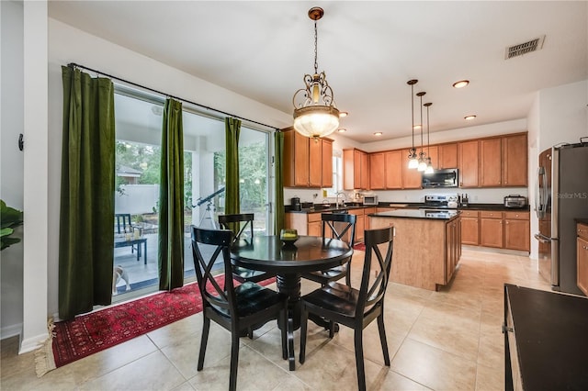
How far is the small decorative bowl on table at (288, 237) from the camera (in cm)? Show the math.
Opposite edges: (279, 237), (298, 237)
Actual span ≈ 16.2 cm
Span in pixels = 298 − 279 = 19 px
Focal length ≈ 240 px
Distance = focal length × actual span ÷ span in pixels = 240 × 16.2 ÷ 19 = 204.6 cm
